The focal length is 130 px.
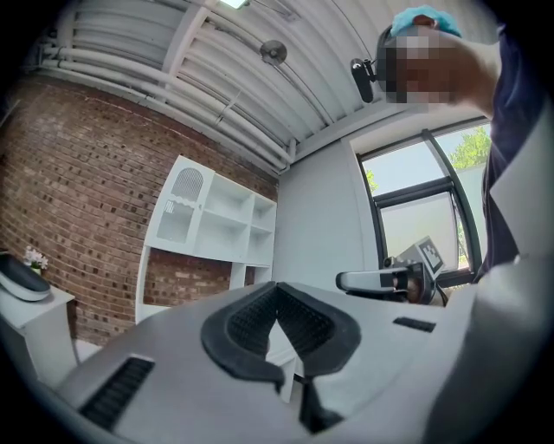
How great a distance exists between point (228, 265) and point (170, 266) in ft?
1.729

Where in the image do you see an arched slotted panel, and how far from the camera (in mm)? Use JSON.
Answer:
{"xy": [188, 182], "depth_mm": 812}

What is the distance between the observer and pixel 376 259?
0.853 meters

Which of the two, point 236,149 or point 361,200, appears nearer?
point 361,200

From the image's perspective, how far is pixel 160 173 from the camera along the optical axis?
2.881 feet

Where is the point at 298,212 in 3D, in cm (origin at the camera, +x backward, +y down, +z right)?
(-156.0, -9.6, 25.9)

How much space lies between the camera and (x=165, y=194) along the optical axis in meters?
0.669

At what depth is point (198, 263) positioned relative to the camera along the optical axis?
1.015 metres

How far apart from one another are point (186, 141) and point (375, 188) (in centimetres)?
210.7

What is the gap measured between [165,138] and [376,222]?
2200mm

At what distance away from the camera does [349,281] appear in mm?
169

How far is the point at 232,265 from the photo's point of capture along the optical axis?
1.117 meters

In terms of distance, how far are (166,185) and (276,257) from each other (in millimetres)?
1346

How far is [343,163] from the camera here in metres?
1.288

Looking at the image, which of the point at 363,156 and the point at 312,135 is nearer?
the point at 363,156

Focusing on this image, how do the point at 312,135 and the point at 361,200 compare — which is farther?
the point at 312,135

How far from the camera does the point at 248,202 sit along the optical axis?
3.973 ft

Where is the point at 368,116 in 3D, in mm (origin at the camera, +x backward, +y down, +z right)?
(-1004, -1117, 980)
